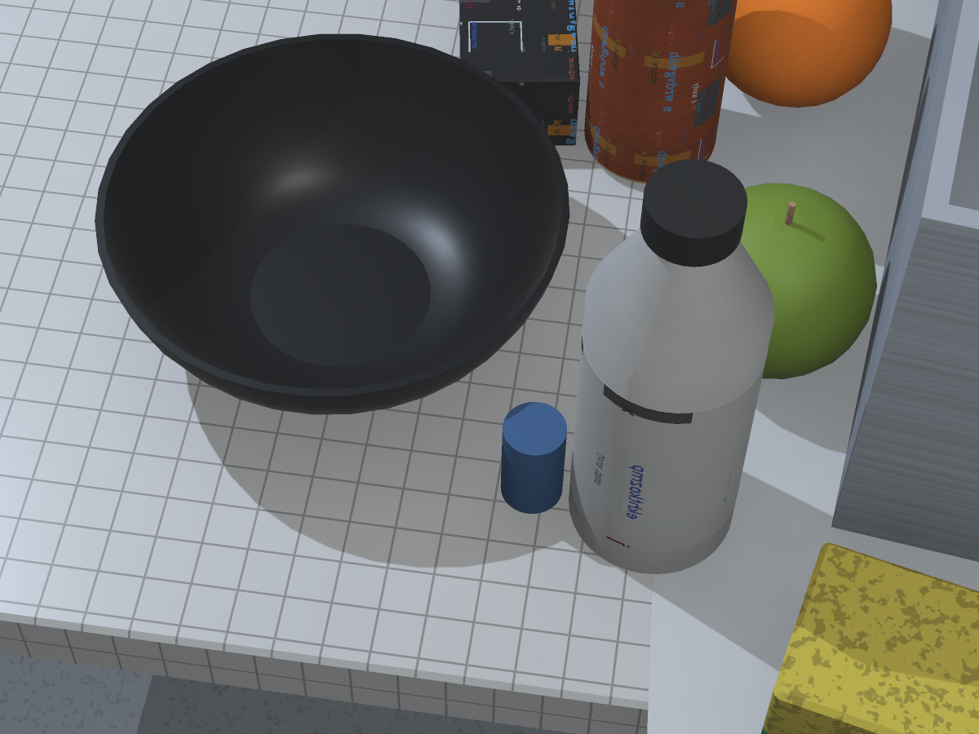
Point x=369, y=291 has a depth from the camera of seventy-six centimetres.
Between the bottle at x=669, y=375 and the bowl at x=333, y=221, the more distant from the lens is the bowl.
Comparing point x=730, y=257 and point x=731, y=89, the smaller distance from the camera belongs to point x=730, y=257.
The picture puts point x=781, y=48 at a depth of seventy-eight centimetres.
